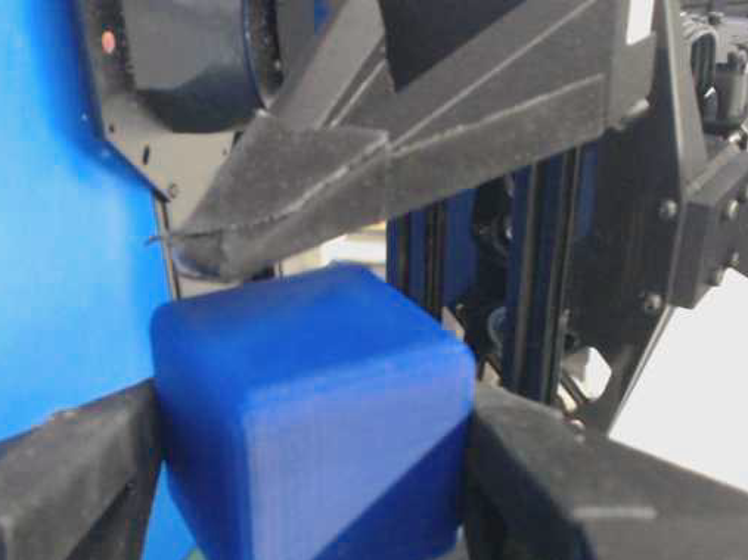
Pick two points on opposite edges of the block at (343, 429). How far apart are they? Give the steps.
Real size ≈ 4.9 cm
Endpoints: (169, 473), (473, 398)
Apparent size = √((473 − 169)² + (473 − 398)²) = 313 px
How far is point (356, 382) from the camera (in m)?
0.13
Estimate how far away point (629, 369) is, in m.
0.22
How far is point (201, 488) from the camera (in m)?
0.14
